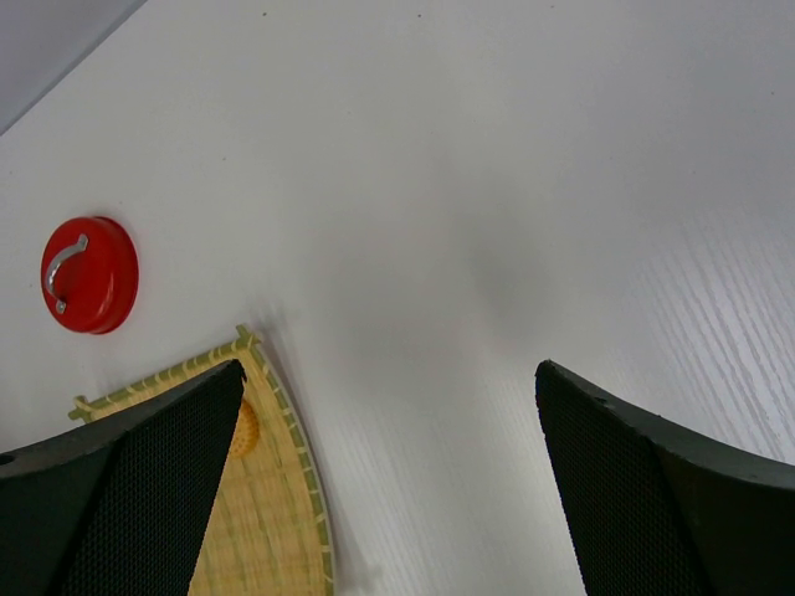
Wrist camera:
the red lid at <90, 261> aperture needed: 8 cm
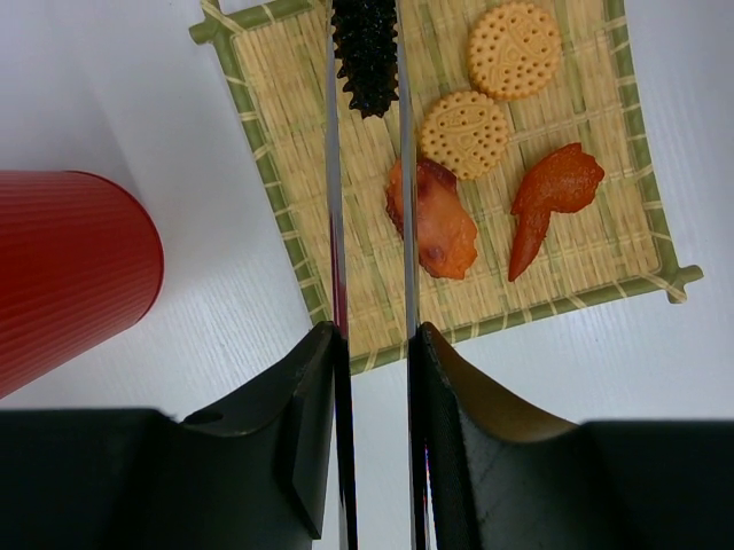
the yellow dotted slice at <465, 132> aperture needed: 4 cm
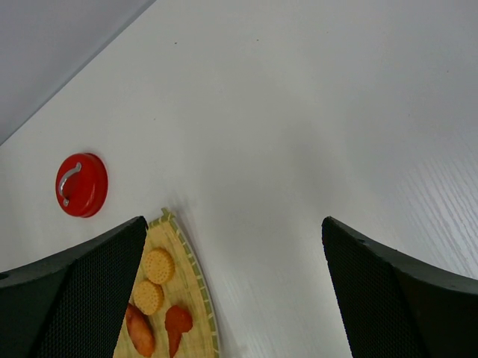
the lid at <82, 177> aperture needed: 8 cm
